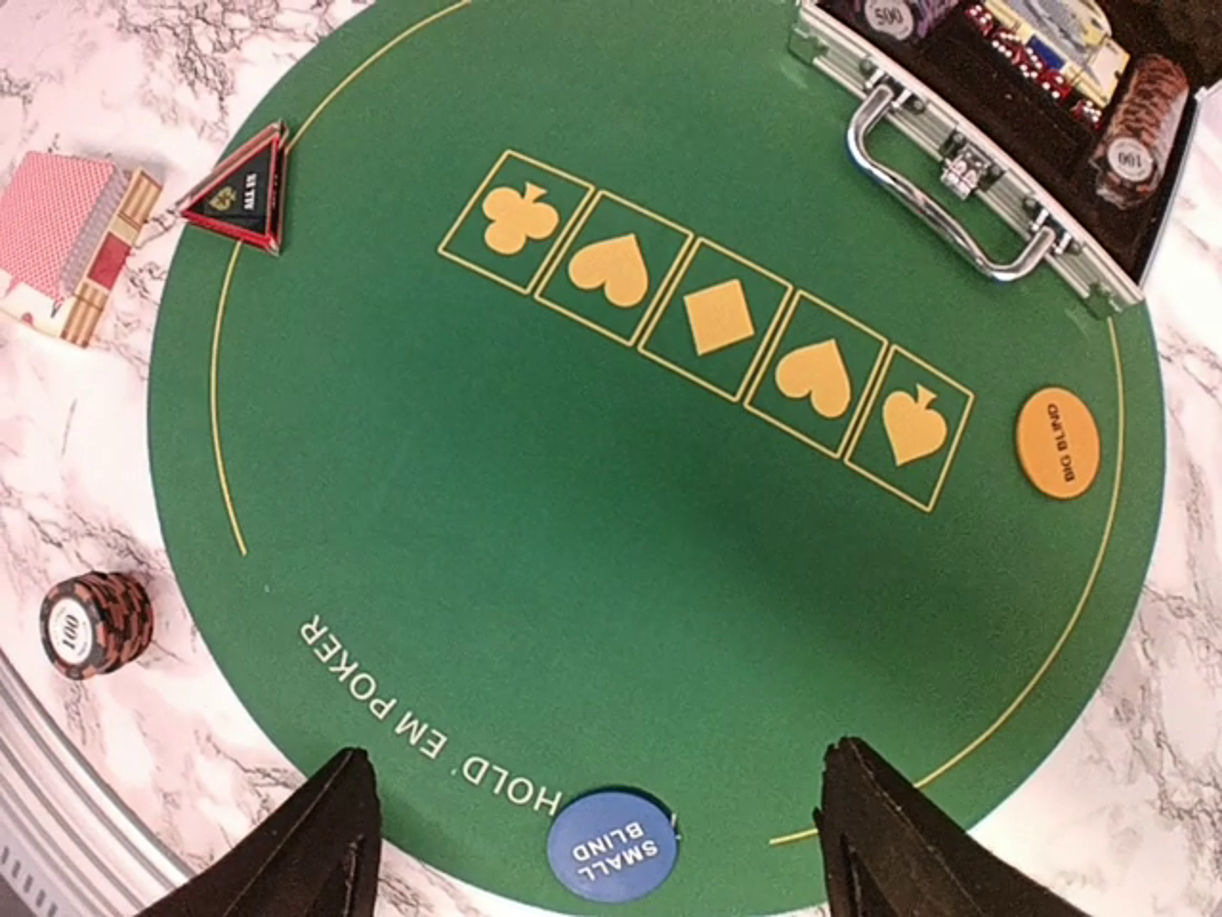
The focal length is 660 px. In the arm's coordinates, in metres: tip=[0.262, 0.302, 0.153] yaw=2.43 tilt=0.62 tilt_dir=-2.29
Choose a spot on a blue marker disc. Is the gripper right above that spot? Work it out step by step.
Blue marker disc: pixel (613, 841)
Going straight down, the gripper lands at: (598, 662)
Offset right in the picture ≈ 0.004 m
Offset up in the picture ≈ -0.070 m
Picture right, in the arm's axes = (cos(yaw), sin(yaw)) = (cos(2.43), sin(2.43)) = (-0.757, 0.653)
Picture up, in the arm's axes = (-sin(yaw), cos(yaw)) = (-0.653, -0.757)
Move = offset right · picture right + offset up · picture up = 0.004 · (-0.757, 0.653) + (-0.070) · (-0.653, -0.757) = (0.043, 0.056) m
New position = tip + move = (0.262, 0.302) + (0.043, 0.056) = (0.305, 0.358) m
Distance to move = √(0.043² + 0.056²) = 0.071 m
Lined up (within 0.02 m)? 0.071 ≥ 0.02, so no
